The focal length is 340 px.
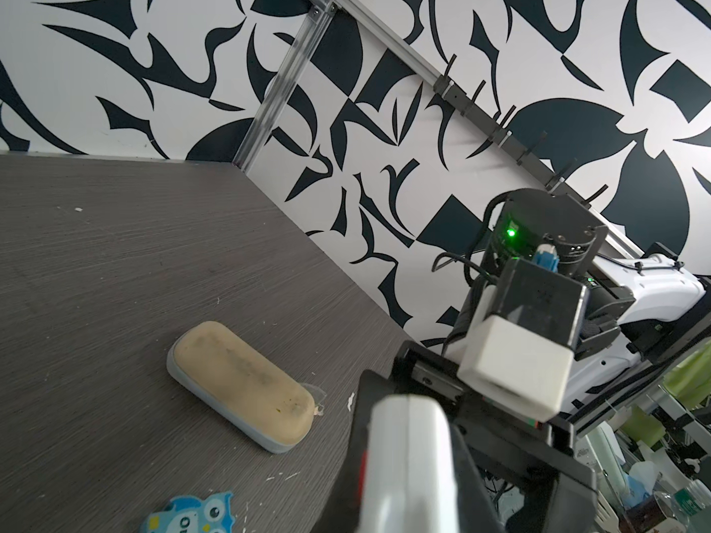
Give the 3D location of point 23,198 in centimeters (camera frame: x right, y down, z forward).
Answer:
(-40.7, -8.0, 48.4)

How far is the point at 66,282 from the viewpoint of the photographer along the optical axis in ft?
1.428

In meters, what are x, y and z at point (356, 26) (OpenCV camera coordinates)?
(0.006, -0.507, 0.751)

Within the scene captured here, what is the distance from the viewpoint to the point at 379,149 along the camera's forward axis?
2.594 feet

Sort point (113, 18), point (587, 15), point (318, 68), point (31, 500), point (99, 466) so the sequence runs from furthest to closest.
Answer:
point (318, 68) → point (587, 15) → point (113, 18) → point (99, 466) → point (31, 500)

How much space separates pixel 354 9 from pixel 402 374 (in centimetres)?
78.8

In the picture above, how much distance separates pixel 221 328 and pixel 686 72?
86.2 centimetres

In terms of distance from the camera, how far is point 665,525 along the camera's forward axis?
24.16 inches

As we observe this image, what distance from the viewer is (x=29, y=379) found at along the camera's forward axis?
13.91 inches

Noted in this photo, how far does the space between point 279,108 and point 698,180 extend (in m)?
0.914

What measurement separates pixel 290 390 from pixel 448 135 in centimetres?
57.6

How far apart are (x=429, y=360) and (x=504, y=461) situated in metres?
0.058

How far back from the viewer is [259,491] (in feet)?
1.259

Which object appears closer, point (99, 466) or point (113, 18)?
point (99, 466)

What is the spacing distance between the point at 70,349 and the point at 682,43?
0.986 meters

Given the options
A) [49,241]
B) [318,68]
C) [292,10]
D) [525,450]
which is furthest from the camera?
[318,68]

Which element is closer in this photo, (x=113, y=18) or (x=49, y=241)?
(x=49, y=241)

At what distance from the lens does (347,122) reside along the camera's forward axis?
2.653 ft

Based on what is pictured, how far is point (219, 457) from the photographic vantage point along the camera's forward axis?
387 millimetres

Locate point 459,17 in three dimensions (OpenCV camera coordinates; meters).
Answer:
(0.216, -0.484, 0.660)

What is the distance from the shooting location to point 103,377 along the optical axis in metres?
0.386

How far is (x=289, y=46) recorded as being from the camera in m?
0.793

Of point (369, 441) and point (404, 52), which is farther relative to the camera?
point (404, 52)
